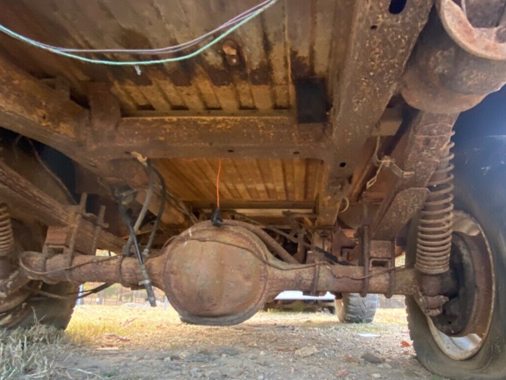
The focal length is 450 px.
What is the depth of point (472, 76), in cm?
70.8
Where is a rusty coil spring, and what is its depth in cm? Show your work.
Position in the image: (437, 220)
Edges: (429, 273), (448, 146)
Span in the image = sqrt((448 - 429)^2 + (273 - 146)^2) = 128 px
Real span: about 32.0 cm
Depth = focal length * real span / span in the image = 450 * 32.0 / 128 = 112.5 cm
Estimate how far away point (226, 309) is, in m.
1.201
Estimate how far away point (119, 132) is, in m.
1.062
